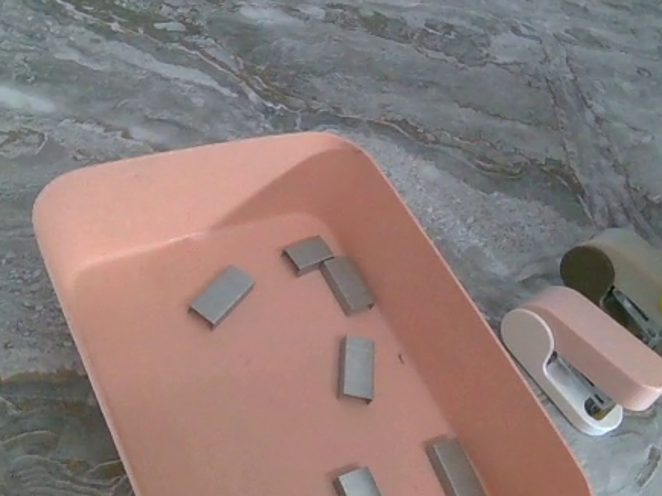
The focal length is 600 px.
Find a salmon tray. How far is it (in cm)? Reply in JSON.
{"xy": [130, 268], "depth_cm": 23.2}
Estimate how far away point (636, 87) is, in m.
0.439
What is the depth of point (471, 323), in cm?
21.8
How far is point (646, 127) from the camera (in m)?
0.412
